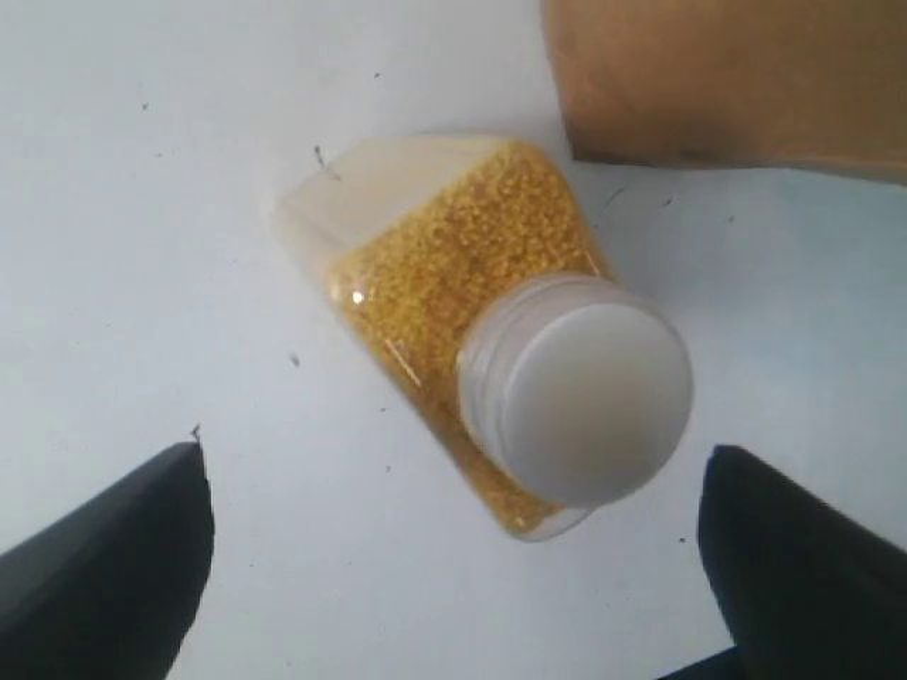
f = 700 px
Query: Is it false that the brown paper bag at pixel (700, 84) sits right of the photo's centre?
Result: No
Query: Which half of the photo would a careless crop have to discard to lose the part of the brown paper bag at pixel (700, 84), left or right?
Result: Right
